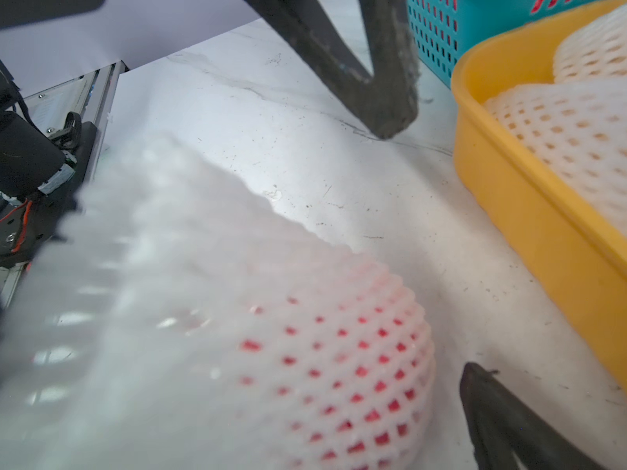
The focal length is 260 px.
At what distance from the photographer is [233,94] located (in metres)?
0.332

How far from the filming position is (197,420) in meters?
0.068

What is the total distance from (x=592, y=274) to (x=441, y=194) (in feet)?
0.323

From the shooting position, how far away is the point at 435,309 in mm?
144

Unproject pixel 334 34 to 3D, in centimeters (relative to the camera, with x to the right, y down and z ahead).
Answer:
(0.7, -5.8, 8.0)

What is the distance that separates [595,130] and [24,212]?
0.431 m

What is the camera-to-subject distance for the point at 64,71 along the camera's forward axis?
0.492 metres

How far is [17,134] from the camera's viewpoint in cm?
25.8

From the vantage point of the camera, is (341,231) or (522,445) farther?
(341,231)

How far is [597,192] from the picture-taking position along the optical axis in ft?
0.282

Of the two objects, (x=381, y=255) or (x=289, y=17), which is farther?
(x=381, y=255)

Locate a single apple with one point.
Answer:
(365, 366)

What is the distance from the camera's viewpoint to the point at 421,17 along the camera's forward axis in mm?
229

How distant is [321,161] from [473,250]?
13.5 cm

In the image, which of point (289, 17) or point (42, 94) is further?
point (42, 94)

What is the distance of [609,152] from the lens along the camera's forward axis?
0.082 metres

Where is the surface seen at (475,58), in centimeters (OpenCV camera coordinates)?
(10.0, -10.1, 15.4)

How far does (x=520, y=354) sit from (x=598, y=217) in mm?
72
